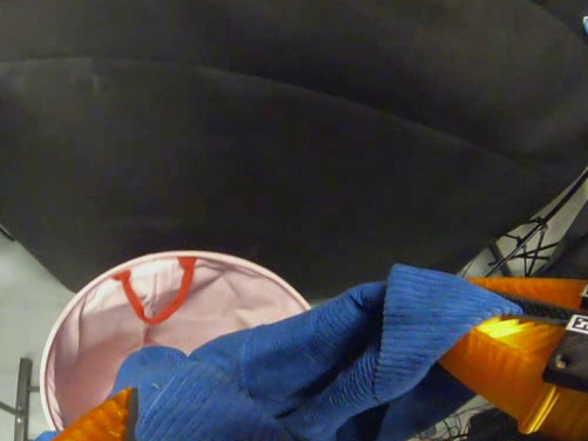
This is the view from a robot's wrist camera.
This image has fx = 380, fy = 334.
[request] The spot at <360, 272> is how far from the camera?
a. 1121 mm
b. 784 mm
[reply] b.
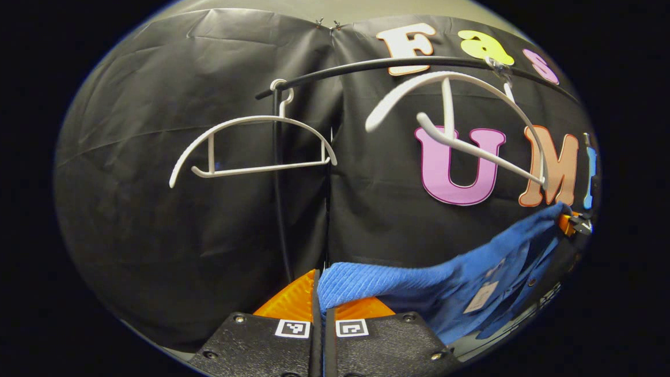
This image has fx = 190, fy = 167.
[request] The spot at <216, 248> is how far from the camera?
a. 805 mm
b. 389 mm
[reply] b.
